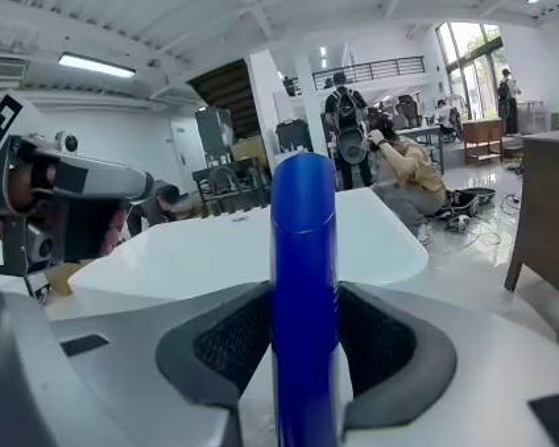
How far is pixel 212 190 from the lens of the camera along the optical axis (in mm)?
3587

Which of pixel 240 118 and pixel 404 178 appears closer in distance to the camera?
pixel 404 178

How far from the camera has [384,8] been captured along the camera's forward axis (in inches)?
66.42

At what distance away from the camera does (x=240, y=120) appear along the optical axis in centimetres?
429.3

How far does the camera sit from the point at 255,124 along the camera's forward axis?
4320mm

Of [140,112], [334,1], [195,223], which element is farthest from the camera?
[140,112]

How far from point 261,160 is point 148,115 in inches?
119.10

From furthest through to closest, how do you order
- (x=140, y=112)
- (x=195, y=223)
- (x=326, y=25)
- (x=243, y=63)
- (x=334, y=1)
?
(x=140, y=112) > (x=243, y=63) > (x=326, y=25) > (x=334, y=1) > (x=195, y=223)

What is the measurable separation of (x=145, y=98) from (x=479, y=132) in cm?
637.1

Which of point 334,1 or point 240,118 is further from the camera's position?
point 240,118

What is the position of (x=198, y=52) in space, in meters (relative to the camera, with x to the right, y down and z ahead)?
(-1.529, -2.858, 2.613)

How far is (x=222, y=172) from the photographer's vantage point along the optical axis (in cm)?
305.7

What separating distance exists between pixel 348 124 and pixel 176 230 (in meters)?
2.156

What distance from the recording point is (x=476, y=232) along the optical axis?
108.1cm

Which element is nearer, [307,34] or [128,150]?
[307,34]

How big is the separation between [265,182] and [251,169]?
39.5cm

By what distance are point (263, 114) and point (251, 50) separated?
1.113 metres

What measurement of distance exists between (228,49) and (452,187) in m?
4.034

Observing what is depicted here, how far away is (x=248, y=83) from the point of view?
140.33 inches

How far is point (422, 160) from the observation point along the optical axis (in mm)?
1165

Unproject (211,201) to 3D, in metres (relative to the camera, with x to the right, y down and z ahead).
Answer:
(-1.216, -0.377, 3.523)

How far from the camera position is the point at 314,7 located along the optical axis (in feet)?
6.019

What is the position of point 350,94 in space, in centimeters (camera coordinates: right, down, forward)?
(83.4, -156.1, 199.6)
